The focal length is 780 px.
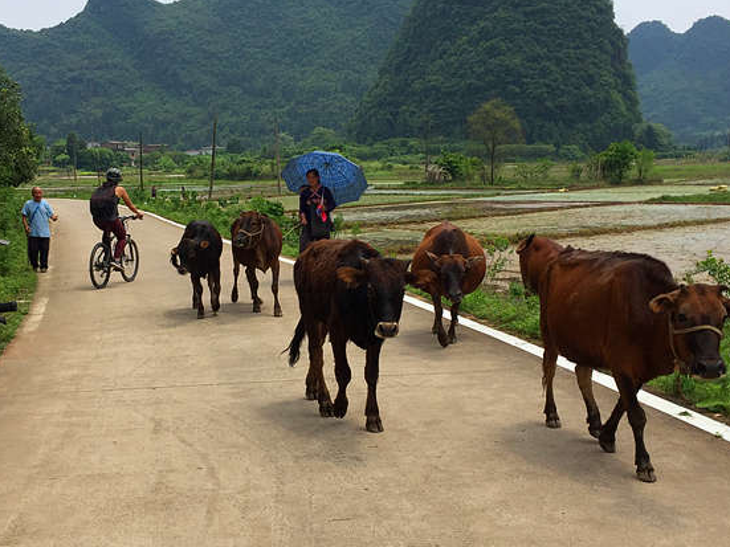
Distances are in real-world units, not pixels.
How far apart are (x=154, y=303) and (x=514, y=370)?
6.04m

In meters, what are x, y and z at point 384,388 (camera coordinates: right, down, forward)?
(0.17, 0.99, 6.79)

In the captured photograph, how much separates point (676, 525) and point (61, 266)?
572 inches

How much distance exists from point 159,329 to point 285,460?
4873 mm

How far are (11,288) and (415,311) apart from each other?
6620 mm

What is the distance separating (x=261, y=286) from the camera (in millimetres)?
12737

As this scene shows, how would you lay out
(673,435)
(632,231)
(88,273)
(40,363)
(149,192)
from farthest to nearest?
(149,192)
(632,231)
(88,273)
(40,363)
(673,435)

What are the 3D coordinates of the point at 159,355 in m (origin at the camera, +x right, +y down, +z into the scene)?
(-2.16, 0.86, 8.11)

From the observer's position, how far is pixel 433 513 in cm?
432

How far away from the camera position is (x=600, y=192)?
48.5 metres

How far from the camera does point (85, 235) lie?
2404cm

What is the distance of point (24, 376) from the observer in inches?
289

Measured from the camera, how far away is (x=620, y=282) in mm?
5088

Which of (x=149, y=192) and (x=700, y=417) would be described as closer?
(x=700, y=417)

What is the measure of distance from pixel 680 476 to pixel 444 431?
1559mm

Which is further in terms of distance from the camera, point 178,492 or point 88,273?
point 88,273

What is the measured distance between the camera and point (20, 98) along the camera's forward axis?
4060 cm

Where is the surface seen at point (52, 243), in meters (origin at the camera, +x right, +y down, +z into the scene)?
(-9.00, -0.88, 21.97)

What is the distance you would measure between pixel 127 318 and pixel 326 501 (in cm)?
654

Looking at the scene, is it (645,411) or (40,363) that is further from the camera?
(40,363)

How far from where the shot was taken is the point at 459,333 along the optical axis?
8.95 m

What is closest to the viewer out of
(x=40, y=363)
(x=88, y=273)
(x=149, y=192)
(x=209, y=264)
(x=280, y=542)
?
(x=280, y=542)

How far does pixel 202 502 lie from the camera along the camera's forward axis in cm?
445
